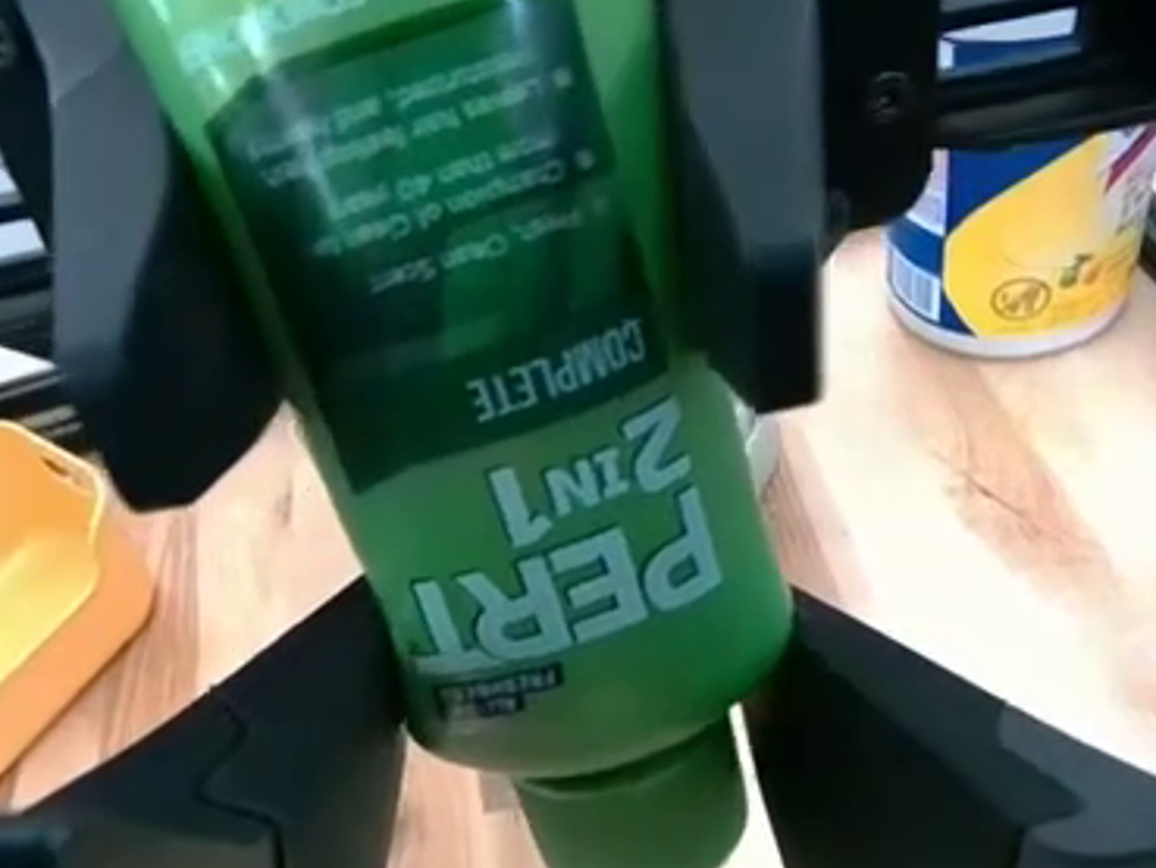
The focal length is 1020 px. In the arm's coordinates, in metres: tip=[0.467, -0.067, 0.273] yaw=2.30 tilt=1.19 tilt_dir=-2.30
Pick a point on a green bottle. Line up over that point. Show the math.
Green bottle: pixel (393, 29)
Where the gripper would land: (579, 614)
Error right in the picture ~ 0.001 m
Error up in the picture ~ -0.001 m
Picture right, in the arm's axes = (cos(yaw), sin(yaw)) = (cos(2.30), sin(2.30)) = (-0.666, 0.746)
Picture up, in the arm's axes = (-sin(yaw), cos(yaw)) = (-0.746, -0.666)
Move = error right * picture right + error up * picture up = 0.001 * (-0.666, 0.746) + (-0.001) * (-0.746, -0.666) = (0.000, 0.001) m
New position = tip + move = (0.467, -0.067) + (0.000, 0.001) = (0.467, -0.066) m
Distance to move = sqrt(0.000**2 + 0.001**2) = 0.001 m
Lined up before the move (within 0.02 m)? 0.001 < 0.02, so yes
